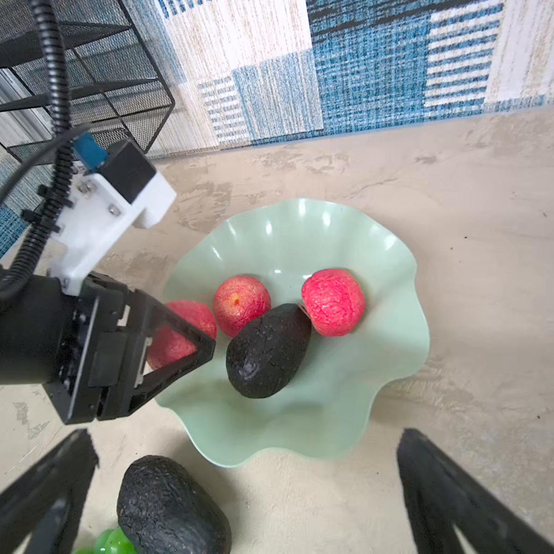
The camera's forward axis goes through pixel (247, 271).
Input: Find the displacement vector from the gripper fingertips to the dark avocado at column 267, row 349, in cm, with components along the camera axes, x right, y down, z forward.
Output: (1.7, 0.3, 14.1)
Input: the fingertips are the origin. camera axes are x right, y down, z forward. where is the red apple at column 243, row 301, in cm?
Output: (-0.2, -2.7, 19.0)
